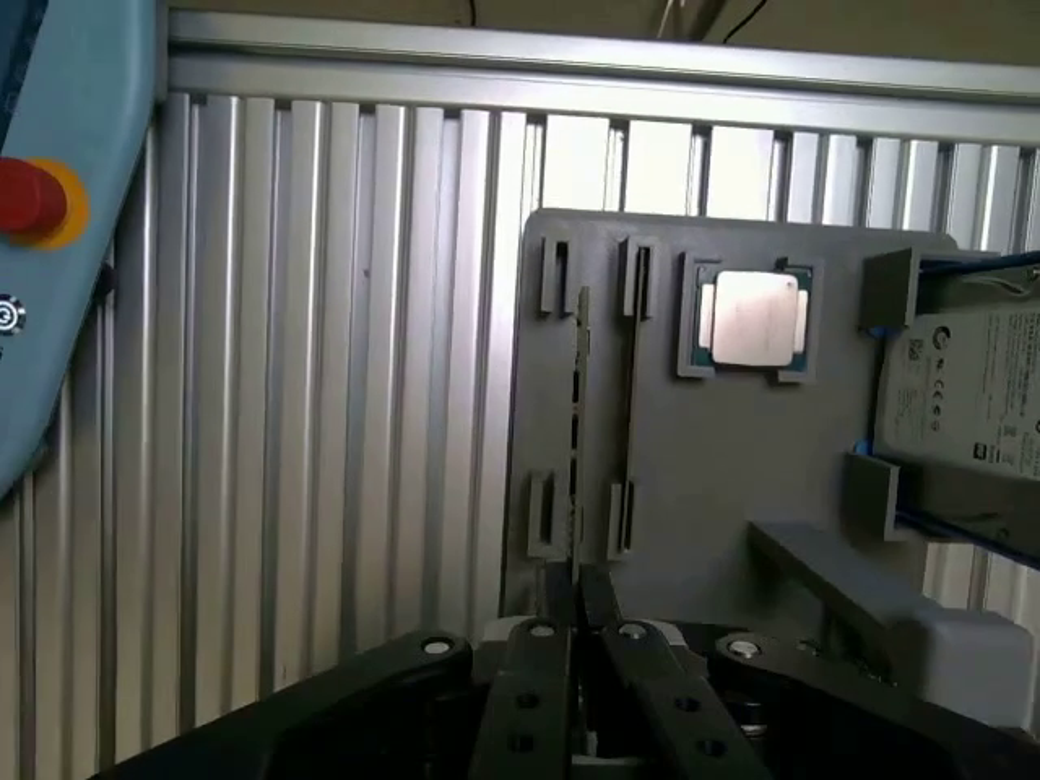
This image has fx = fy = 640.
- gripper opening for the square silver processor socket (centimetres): 4.9
